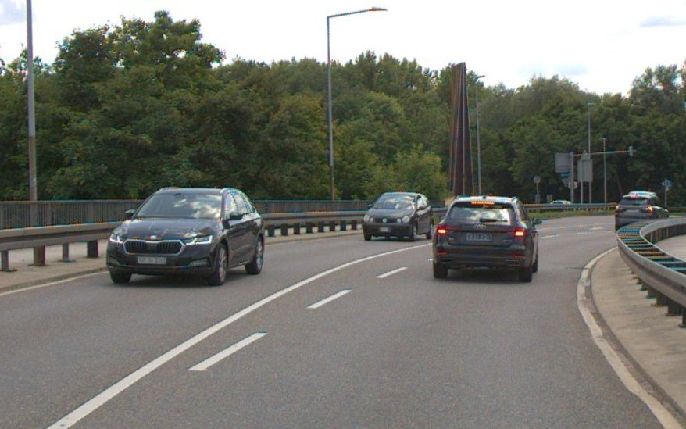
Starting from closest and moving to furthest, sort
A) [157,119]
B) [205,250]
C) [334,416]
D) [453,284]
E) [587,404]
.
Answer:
[334,416] → [587,404] → [205,250] → [453,284] → [157,119]

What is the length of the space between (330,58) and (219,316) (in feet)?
127

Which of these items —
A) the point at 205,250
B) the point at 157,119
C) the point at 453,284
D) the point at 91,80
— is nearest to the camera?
the point at 205,250

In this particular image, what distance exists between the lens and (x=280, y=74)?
190 feet

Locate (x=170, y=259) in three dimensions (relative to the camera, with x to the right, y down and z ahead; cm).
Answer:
(-272, 67, 2011)

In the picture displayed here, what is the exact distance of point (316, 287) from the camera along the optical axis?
19693 millimetres

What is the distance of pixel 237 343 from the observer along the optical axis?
12.9 metres

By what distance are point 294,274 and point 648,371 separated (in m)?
12.6

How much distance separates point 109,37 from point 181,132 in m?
6.81

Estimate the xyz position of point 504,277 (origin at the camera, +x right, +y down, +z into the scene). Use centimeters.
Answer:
(300, 111, 2331)

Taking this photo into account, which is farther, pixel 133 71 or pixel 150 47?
pixel 150 47

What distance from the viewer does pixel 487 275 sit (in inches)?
835

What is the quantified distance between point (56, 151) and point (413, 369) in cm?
4340

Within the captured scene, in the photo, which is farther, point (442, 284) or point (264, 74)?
point (264, 74)

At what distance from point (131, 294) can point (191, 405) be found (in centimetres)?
938

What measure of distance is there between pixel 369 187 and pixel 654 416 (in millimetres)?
56193

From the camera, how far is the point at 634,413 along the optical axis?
890cm

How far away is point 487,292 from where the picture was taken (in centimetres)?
2039

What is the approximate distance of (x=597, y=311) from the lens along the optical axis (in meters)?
16.8

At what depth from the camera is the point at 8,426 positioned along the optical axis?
26.7 ft

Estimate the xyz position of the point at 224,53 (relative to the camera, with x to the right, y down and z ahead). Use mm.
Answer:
(-5405, -7042, 58015)

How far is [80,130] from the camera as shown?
164ft
